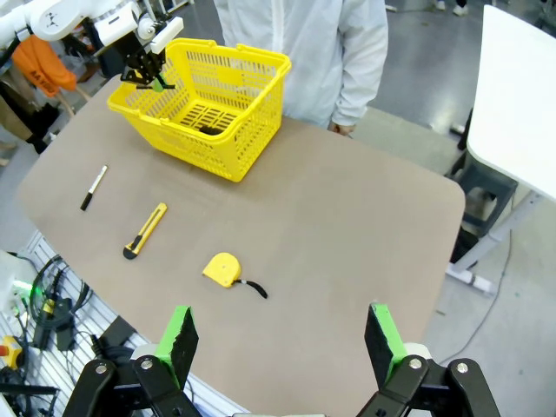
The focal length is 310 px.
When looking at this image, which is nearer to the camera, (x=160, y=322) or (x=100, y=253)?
(x=160, y=322)

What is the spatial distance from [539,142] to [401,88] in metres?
1.558

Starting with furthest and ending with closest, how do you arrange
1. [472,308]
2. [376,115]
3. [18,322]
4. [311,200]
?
[376,115] → [472,308] → [18,322] → [311,200]

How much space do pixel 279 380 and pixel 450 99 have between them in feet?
7.326

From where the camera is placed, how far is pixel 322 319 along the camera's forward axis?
20.74 inches

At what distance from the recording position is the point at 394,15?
100.17 inches

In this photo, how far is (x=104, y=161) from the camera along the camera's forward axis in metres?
0.774

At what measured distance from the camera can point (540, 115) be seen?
70.4 cm

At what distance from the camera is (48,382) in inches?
24.94

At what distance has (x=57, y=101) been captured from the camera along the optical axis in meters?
2.394

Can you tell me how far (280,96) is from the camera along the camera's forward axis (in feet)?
2.028

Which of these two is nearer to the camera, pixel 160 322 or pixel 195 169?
pixel 160 322

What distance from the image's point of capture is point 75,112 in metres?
2.270

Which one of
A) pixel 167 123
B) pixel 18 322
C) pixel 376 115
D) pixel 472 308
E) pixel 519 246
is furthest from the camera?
pixel 376 115

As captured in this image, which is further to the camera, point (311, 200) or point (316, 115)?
point (316, 115)

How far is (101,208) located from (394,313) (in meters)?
0.694

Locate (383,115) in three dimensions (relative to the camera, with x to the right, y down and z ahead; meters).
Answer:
(0.685, -0.655, 1.925)

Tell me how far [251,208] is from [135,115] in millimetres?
303

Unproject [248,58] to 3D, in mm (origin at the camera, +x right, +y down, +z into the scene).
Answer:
(-66, -337, 619)

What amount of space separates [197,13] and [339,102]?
2.948 meters

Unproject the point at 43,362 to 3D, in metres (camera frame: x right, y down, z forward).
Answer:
(-0.684, 0.425, 0.662)

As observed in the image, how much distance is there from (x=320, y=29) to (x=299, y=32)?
54 mm

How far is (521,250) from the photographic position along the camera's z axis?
1.387m
